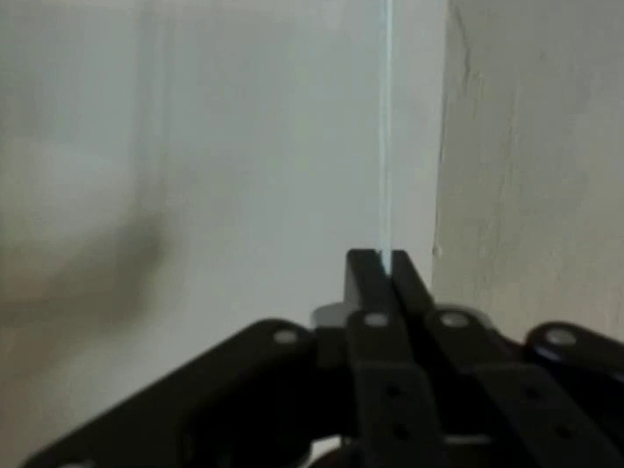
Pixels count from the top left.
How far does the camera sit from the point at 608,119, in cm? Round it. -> About 39 cm.
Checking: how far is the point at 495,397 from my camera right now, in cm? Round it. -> About 10 cm.
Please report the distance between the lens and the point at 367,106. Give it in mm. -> About 392 mm.
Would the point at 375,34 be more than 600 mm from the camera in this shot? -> No.
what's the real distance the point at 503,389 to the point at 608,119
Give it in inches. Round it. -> About 13 in.
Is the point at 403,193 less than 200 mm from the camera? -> No.
